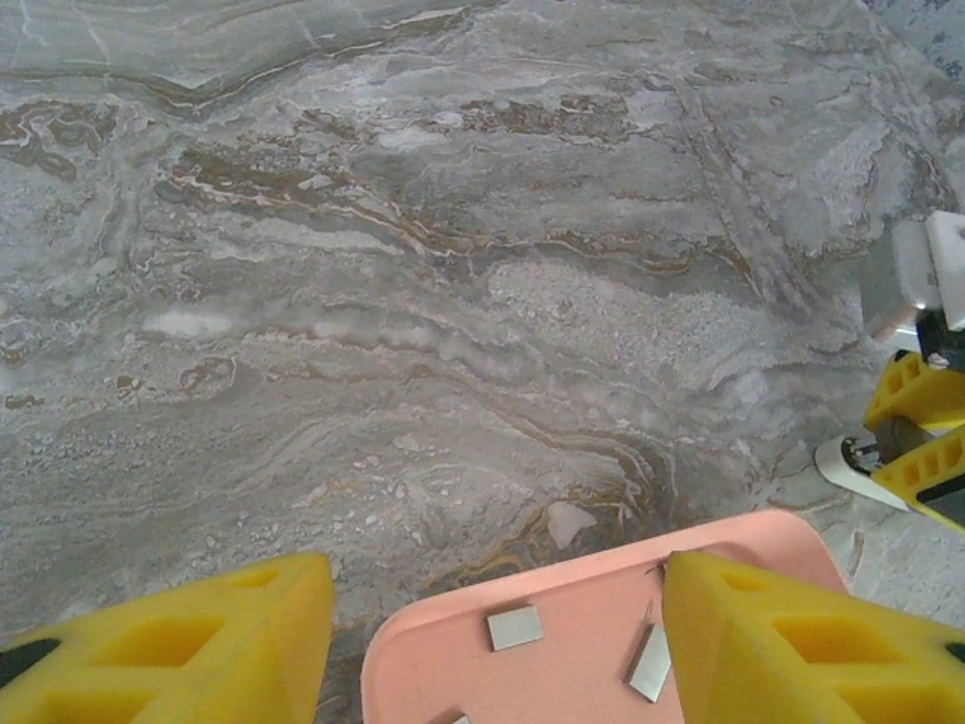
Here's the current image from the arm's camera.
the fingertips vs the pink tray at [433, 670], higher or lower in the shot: higher
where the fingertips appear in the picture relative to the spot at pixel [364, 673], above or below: above
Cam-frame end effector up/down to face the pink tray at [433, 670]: down
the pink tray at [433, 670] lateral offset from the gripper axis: left by 0.9 inches
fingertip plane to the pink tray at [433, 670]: 2.9 inches
